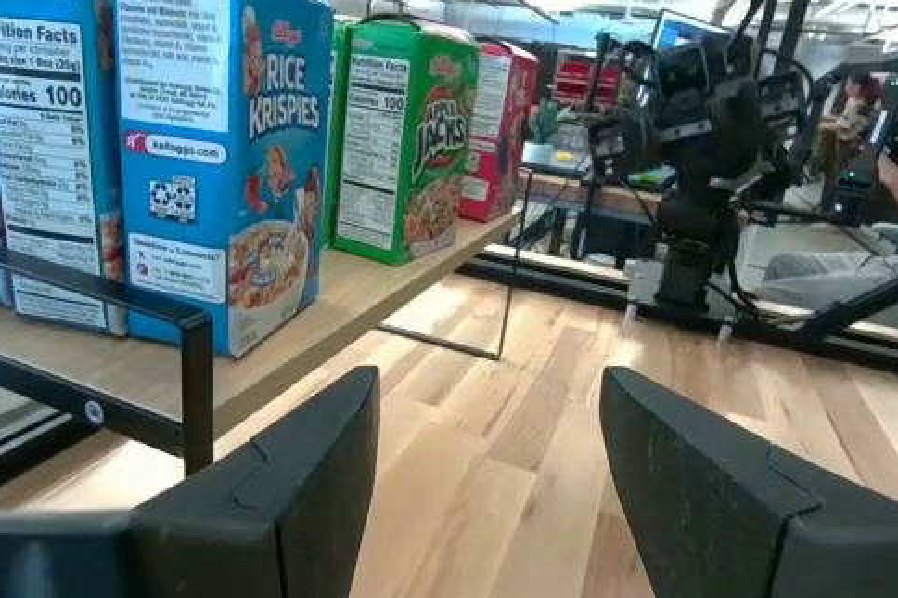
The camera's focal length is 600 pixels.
### The green cereal box located at (412,54) length? A rough figure will do.
5 inches

### Depth to the blue cereal box located at (223,32), please. A rough figure will do.
7 inches

